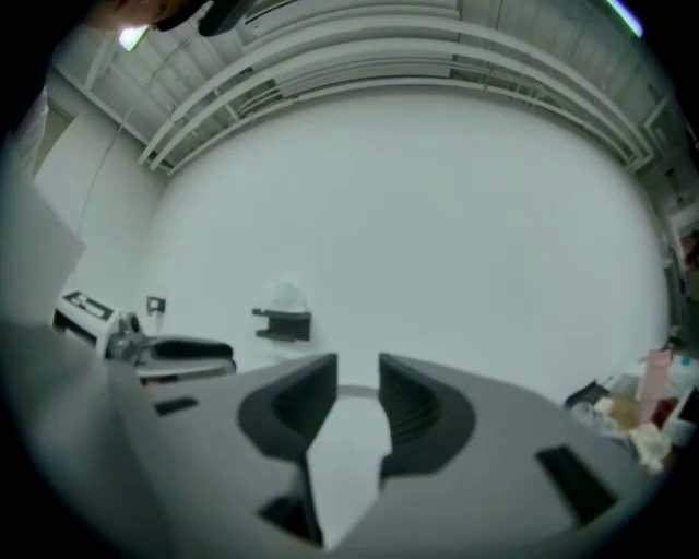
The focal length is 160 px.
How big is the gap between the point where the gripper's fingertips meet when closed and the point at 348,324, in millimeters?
405

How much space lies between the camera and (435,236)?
0.507 m

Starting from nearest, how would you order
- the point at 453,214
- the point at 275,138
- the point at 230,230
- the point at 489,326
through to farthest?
the point at 489,326 → the point at 453,214 → the point at 230,230 → the point at 275,138

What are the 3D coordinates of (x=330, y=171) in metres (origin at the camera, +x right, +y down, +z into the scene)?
(-0.103, -0.451, 0.649)

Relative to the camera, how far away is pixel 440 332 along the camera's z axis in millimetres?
443

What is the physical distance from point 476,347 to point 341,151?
3.131 feet

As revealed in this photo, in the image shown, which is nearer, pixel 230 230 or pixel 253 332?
pixel 253 332

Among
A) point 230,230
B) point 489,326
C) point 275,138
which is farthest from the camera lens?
point 275,138

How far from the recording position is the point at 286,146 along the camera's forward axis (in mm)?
764

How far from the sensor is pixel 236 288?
610 mm

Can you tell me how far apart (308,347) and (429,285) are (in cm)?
43.5

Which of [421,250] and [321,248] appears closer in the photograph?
[421,250]

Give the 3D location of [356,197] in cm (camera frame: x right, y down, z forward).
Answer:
(1.1, -29.7, 59.3)

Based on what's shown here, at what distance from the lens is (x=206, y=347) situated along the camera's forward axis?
0.513ft

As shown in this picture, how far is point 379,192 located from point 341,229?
207mm

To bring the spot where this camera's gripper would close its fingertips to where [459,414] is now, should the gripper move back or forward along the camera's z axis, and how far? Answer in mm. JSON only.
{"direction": "back", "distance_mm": 65}

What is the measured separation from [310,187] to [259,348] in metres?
0.685

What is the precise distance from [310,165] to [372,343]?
800 millimetres

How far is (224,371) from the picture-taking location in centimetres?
12.2

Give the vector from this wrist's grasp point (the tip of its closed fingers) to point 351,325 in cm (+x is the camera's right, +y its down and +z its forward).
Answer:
(-0.1, 10.6, 38.9)

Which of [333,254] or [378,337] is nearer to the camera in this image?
[378,337]

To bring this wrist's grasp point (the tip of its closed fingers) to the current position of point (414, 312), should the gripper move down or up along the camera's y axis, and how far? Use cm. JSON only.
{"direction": "down", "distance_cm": 6.2}

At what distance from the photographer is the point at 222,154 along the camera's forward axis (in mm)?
945

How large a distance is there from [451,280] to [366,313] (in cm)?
28.7

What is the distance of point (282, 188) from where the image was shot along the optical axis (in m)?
0.682

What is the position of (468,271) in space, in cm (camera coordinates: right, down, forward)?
(36.4, -1.1, 46.4)

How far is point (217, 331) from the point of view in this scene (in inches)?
23.19
